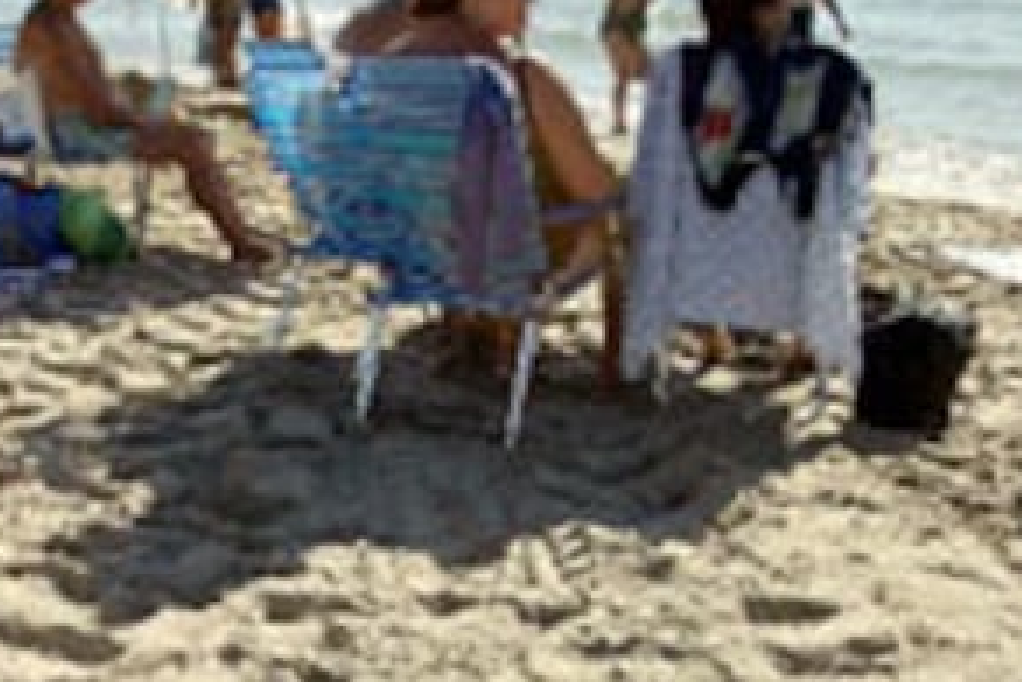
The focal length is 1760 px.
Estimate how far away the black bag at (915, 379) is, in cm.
418.4
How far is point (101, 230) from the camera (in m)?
6.316
